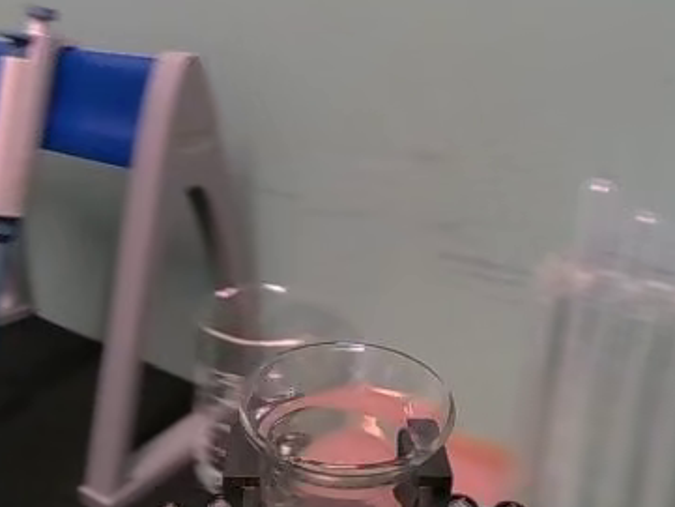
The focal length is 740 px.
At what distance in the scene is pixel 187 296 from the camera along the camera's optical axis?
589mm

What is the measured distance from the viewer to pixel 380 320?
0.499m

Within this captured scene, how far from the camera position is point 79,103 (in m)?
0.455

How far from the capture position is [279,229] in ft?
1.722

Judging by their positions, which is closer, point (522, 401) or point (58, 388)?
point (522, 401)

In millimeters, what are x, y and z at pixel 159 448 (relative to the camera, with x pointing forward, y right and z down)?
(492, -119, 129)

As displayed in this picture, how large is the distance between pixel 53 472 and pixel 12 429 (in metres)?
0.065

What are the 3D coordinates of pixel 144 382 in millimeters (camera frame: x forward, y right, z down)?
(598, -157, 105)

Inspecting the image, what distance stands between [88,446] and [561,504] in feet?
1.026

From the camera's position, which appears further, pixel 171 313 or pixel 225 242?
pixel 171 313

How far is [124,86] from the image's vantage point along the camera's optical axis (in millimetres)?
438

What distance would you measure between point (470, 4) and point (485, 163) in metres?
0.090

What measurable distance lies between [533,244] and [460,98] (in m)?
0.094

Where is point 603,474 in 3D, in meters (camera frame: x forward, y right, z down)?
(0.436, 0.152, 0.127)

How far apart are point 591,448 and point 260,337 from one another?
0.707 feet

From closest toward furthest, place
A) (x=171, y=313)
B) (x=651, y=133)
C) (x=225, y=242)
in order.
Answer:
(x=651, y=133), (x=225, y=242), (x=171, y=313)

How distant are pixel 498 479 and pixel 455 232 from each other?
14.4 cm

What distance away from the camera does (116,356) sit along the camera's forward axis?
0.432 metres

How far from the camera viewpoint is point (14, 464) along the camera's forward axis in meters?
0.483

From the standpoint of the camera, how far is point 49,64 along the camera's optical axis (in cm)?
45.6

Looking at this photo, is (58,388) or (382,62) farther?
(58,388)

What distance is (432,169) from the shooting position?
0.450 meters

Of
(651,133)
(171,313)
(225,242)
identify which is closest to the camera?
(651,133)
